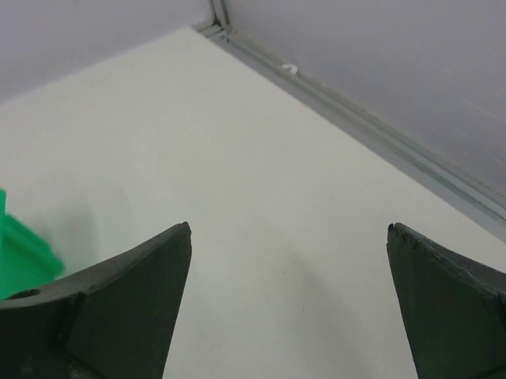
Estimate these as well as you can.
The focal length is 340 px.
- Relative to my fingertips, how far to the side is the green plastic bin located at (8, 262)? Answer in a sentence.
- Centering the tool tip on the green plastic bin located at (8, 262) calls for a sideways translation of 19.2 cm left.
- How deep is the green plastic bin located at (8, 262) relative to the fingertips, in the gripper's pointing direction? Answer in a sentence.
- Along the tool axis, the green plastic bin located at (8, 262) sits beyond the tool tip by 2.6 cm.
